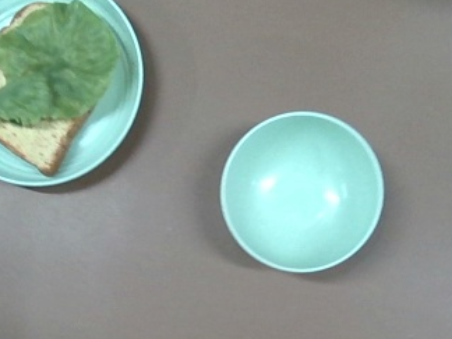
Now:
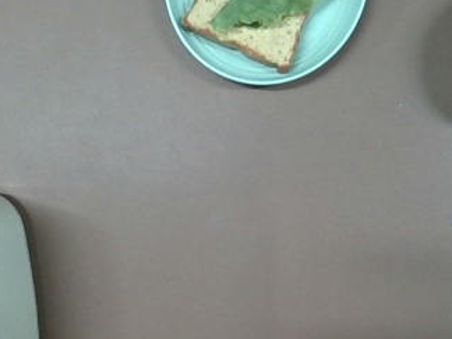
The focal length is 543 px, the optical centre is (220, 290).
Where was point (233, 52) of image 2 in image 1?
[1, 146]
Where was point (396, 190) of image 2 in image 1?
[156, 318]
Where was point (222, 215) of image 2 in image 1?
out of view
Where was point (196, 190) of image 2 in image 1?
out of view
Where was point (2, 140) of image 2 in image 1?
out of view
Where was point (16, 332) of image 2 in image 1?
out of view
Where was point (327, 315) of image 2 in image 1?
out of view
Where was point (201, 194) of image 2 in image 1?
out of view
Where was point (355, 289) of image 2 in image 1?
out of view
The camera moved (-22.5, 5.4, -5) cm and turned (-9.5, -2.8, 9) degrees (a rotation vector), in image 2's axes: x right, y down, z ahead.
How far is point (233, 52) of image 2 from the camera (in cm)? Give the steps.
Same point in image 1: (1, 146)
Lens distortion: small
Without the rotation = (1, 146) rotated by (9.5, 2.8, -9) degrees = (-7, 85)
Shift in x = -7 − 233 = -240 px
Pixels from centre = -7 − 220 = -227 px
Depth = (focal length × move right − pixels from centre × move ahead) / shift = (543 × (-22.5) − (-227) × (-5)) / (-240) = (-12217.5 − 1135) / (-240) = -13352.5 / (-240) = 55.6 cm
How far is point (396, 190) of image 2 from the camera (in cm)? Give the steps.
Same point in image 1: (156, 318)
Lens distortion: small
Without the rotation = (156, 318) rotated by (9.5, 2.8, -9) degrees = (181, 236)
Shift in x = 181 − 396 = -215 px
Pixels from centre = 181 − 220 = -39 px
Depth = (focal length × move right − pixels from centre × move ahead) / shift = (543 × (-22.5) − (-39) × (-5)) / (-215) = (-12217.5 − 195) / (-215) = -12412.5 / (-215) = 57.7 cm
